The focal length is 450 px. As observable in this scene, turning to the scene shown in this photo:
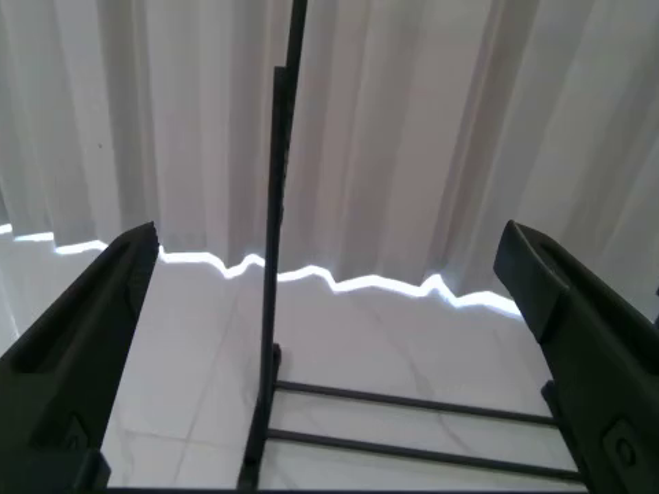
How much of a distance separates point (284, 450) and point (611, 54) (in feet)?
3.94

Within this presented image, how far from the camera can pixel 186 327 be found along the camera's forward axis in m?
1.19

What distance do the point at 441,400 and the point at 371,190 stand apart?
0.60m

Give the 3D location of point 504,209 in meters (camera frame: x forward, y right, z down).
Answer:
(1.322, 0.500, -0.107)

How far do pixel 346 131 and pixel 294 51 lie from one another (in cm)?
62.1

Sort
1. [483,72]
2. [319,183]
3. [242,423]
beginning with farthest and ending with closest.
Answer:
[319,183], [483,72], [242,423]

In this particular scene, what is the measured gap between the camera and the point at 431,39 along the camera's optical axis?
112.0 cm

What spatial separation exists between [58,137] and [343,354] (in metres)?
1.04

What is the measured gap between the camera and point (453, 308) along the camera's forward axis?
1441mm

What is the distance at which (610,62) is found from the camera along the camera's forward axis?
44.74 inches

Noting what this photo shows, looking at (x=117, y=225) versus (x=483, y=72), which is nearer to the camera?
(x=483, y=72)

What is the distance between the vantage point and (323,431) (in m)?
0.98

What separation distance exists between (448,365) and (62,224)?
125.0 centimetres

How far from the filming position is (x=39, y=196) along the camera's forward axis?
135.0 cm

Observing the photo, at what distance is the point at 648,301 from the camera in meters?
1.47

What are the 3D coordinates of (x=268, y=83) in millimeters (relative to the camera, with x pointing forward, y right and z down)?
(1182, -164, -437)

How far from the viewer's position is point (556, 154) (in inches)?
49.11

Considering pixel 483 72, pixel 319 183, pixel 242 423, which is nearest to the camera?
pixel 242 423

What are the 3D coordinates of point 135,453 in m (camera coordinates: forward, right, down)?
(0.868, -0.394, 0.421)

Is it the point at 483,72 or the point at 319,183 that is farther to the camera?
the point at 319,183

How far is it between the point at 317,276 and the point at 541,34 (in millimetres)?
884

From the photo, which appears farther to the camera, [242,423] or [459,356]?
[459,356]

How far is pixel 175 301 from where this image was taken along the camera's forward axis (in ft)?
4.17
